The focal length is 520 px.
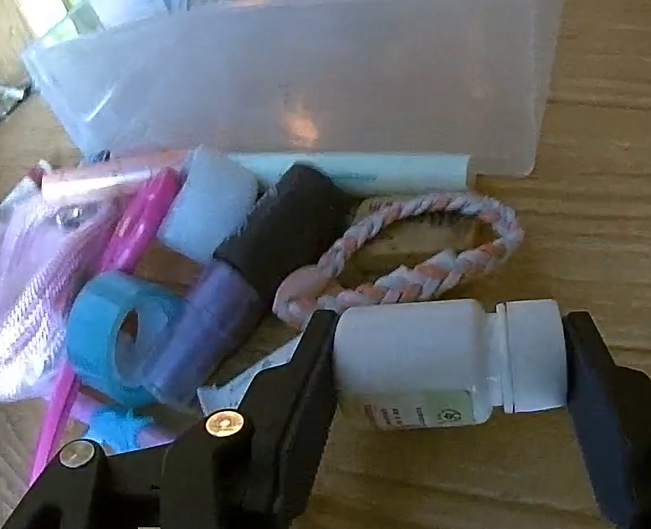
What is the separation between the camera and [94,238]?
0.629 feet

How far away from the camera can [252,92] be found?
0.613ft

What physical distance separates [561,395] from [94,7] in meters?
0.302

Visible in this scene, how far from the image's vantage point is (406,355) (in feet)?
0.337

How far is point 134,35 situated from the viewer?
18.3 centimetres

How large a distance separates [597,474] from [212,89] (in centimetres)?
18.4

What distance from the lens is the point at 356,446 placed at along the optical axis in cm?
13.1

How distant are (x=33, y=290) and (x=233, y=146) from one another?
10.7 cm

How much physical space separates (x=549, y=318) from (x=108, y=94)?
219 millimetres

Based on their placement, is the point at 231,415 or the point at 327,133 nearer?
the point at 231,415

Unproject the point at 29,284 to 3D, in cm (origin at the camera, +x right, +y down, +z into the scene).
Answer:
(-10.9, 1.0, 16.7)

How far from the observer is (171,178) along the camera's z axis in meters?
0.169

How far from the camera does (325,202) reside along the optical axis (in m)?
0.164

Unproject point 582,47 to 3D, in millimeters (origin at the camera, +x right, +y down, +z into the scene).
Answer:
(116, -100, 202)

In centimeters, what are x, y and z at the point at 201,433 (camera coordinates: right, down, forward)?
(-2.1, 2.8, 8.1)

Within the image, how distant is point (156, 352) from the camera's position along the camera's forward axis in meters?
0.147

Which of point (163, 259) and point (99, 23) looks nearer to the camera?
point (163, 259)

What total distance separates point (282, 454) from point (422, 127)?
0.406 feet

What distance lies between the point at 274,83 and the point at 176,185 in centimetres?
5.0

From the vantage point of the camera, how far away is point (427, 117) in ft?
0.536

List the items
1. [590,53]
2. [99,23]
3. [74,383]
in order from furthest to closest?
1. [99,23]
2. [590,53]
3. [74,383]

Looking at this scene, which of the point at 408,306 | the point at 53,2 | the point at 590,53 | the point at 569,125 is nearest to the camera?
the point at 408,306

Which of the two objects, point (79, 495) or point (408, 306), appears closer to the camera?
point (79, 495)
